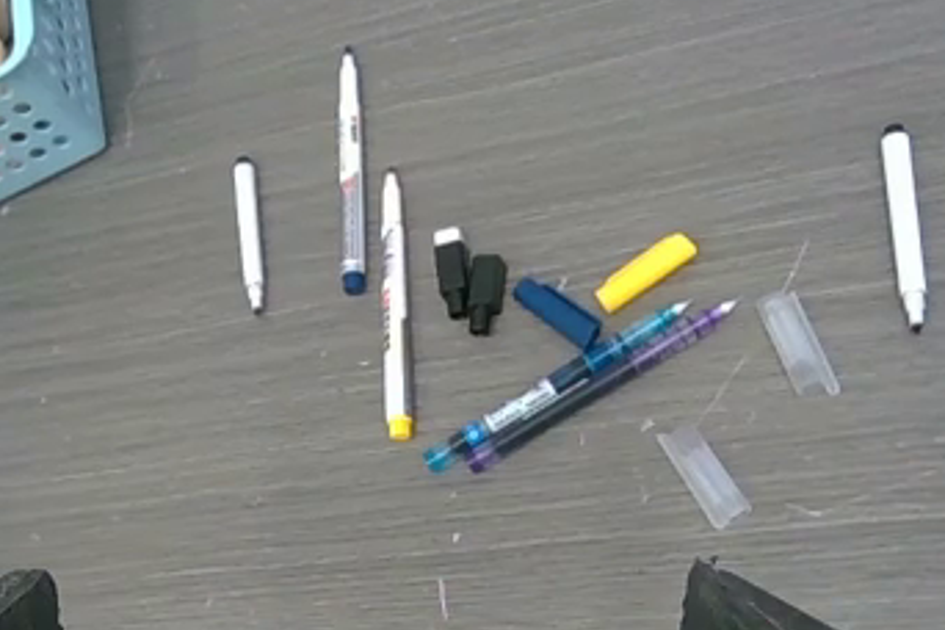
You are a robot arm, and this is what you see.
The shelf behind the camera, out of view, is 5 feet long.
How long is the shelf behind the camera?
The shelf behind the camera is 5 feet long.
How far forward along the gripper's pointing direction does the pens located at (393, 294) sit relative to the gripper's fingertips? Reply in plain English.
It's 0.28 m.
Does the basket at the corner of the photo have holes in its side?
Yes, it does.
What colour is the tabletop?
The tabletop is grey.
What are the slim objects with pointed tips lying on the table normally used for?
They are normally used for writing or drawing.
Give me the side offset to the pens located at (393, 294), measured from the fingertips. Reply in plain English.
0.01 m to the right, roughly.
